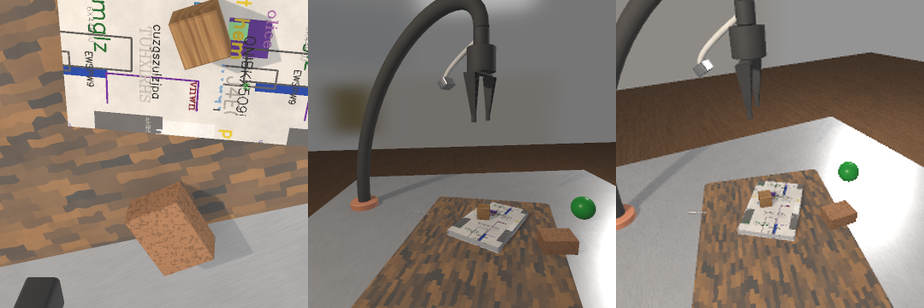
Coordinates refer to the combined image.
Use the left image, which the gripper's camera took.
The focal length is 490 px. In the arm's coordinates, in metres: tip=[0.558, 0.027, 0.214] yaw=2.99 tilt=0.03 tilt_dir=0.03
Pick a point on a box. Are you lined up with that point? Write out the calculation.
Box: at (171, 229)
Going straight down, the gripper lands at: (222, 10)
Error right in the image ~ -0.043 m
Error up in the image ~ -0.202 m
Image right, in the arm's axes = (cos(yaw), sin(yaw)) = (cos(2.99), sin(2.99)) = (-0.989, 0.151)
Image up, in the arm's axes = (-sin(yaw), cos(yaw)) = (-0.151, -0.989)
Move = error right * image right + error up * image up = -0.043 * (-0.989, 0.151) + (-0.202) * (-0.151, -0.989) = (0.073, 0.193) m
Target = tip + move = (0.558, 0.027) + (0.073, 0.193) = (0.631, 0.220) m
Length of the move = sqrt(0.073**2 + 0.193**2) = 0.206 m
Lined up (within 0.02 m)? 0.206 >= 0.02, so no
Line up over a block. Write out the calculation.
Block: at (200, 34)
Going straight down, the gripper lands at: (222, 10)
Error right in the image ~ -0.015 m
Error up in the image ~ -0.007 m
Image right, in the arm's axes = (cos(yaw), sin(yaw)) = (cos(2.99), sin(2.99)) = (-0.989, 0.151)
Image up, in the arm's axes = (-sin(yaw), cos(yaw)) = (-0.151, -0.989)
Move = error right * image right + error up * image up = -0.015 * (-0.989, 0.151) + (-0.007) * (-0.151, -0.989) = (0.016, 0.005) m
Target = tip + move = (0.558, 0.027) + (0.016, 0.005) = (0.574, 0.032) m
Length of the move = sqrt(0.016**2 + 0.005**2) = 0.017 m
Lined up already (within 0.02 m)? 0.017 < 0.02, so yes
